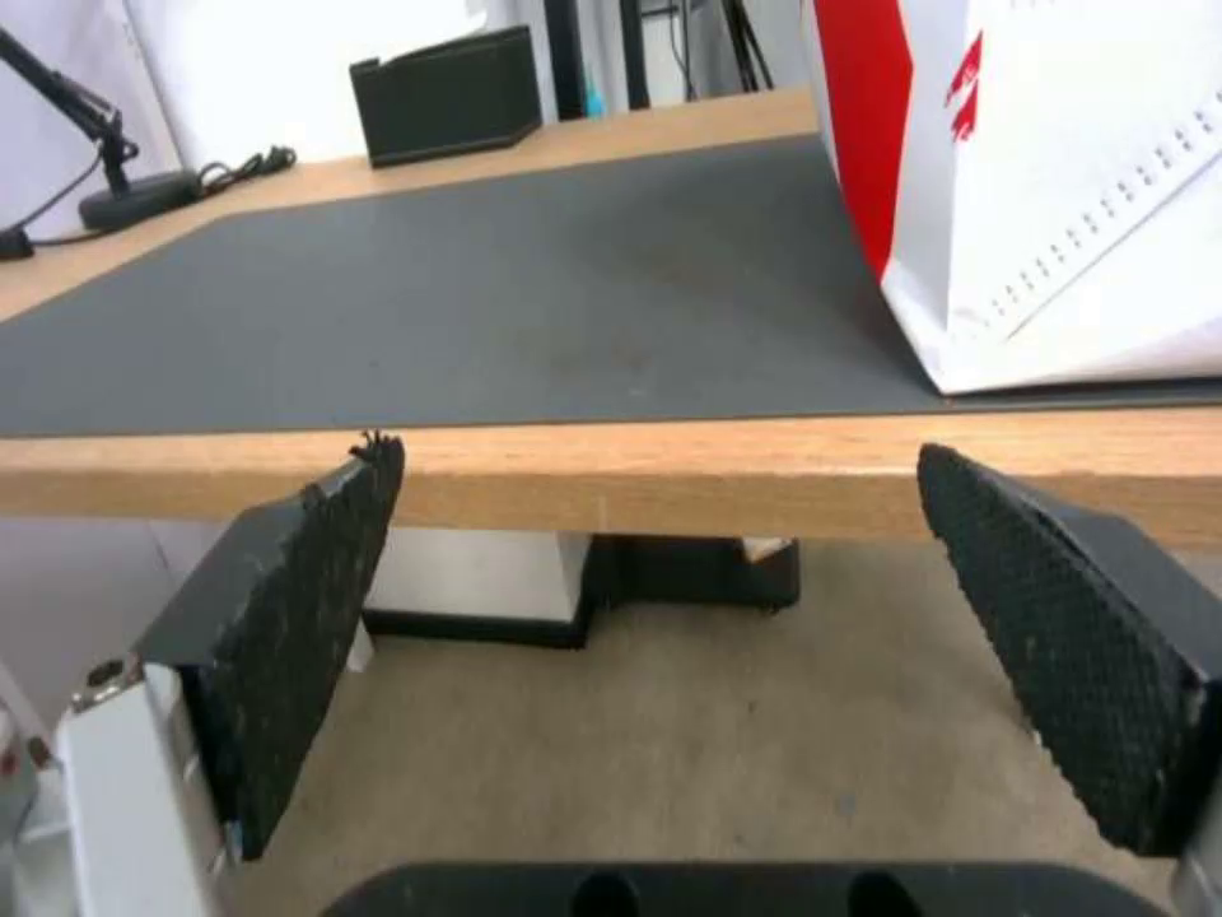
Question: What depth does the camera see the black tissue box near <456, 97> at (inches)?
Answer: 29

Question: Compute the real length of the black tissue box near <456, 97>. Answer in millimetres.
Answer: 218

